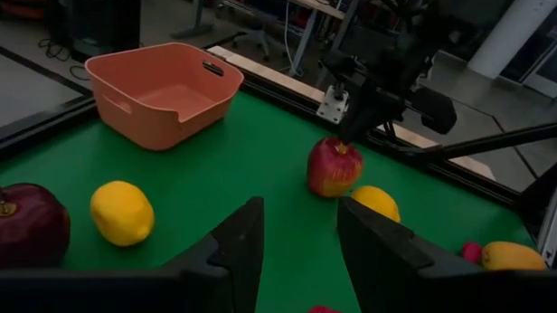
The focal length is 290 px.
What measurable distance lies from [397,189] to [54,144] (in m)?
0.514

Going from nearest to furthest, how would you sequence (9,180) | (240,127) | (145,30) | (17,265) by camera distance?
(17,265)
(9,180)
(240,127)
(145,30)

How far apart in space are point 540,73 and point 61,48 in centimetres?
615.1

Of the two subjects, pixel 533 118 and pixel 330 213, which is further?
pixel 533 118

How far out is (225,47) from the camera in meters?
3.061

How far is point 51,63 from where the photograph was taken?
6.333 feet

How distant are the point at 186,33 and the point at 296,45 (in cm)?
114.2

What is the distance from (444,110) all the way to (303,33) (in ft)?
8.872

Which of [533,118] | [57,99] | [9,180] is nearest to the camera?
[9,180]

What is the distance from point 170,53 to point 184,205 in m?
0.283

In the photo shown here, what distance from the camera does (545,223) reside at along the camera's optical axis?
51.0cm

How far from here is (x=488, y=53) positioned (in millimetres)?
4548

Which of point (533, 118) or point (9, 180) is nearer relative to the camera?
point (9, 180)

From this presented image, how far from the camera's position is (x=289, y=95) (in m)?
0.639

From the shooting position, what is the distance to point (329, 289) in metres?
0.321

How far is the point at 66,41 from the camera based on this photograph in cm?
209.1

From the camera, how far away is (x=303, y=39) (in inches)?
109.83

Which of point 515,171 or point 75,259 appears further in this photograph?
point 515,171

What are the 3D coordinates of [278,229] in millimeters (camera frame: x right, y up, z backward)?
(1, -91, -365)

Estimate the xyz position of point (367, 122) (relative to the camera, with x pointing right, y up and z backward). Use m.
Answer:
(0.113, 0.043, -0.373)

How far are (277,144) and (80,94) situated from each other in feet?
5.872

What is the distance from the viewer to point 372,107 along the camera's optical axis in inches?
14.45

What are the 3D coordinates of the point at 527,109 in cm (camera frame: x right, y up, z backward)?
(379.4, 72.2, -444.4)
